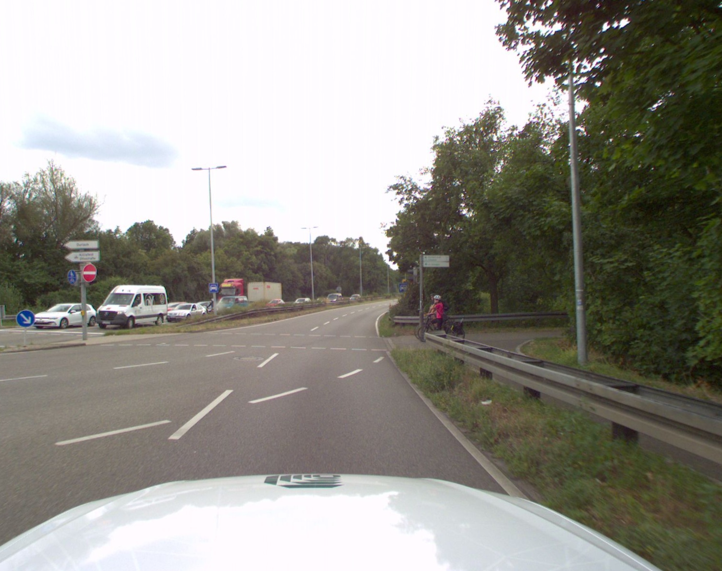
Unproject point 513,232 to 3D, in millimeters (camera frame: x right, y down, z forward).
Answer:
(5117, -1769, 17029)

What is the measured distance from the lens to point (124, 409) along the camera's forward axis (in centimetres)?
621

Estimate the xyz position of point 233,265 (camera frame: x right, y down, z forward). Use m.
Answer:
(-21.84, -3.31, 76.27)

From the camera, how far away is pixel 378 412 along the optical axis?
258 inches

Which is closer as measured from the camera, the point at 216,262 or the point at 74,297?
the point at 74,297

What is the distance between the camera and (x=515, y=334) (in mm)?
19774

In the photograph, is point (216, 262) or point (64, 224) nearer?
point (64, 224)

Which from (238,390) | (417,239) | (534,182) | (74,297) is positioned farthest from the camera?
(74,297)

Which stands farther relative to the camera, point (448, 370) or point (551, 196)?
point (551, 196)

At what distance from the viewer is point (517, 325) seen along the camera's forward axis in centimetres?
2413

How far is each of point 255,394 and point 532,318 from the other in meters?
19.3

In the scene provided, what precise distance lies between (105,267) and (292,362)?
152 feet

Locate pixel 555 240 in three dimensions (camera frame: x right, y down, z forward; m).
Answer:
(5.40, -1.24, 14.24)

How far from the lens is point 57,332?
74.0 ft

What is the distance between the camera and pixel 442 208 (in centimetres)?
2214

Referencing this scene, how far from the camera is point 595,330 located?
39.5 feet

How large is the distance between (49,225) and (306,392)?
55404mm

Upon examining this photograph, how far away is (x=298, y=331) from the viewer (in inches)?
926

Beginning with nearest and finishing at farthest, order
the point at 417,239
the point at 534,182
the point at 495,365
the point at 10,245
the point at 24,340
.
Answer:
the point at 495,365 < the point at 534,182 < the point at 24,340 < the point at 417,239 < the point at 10,245

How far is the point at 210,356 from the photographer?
1258cm

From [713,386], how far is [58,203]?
58010 millimetres

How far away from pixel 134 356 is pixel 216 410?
25.4 ft

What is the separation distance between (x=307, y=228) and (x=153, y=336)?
41.1 meters
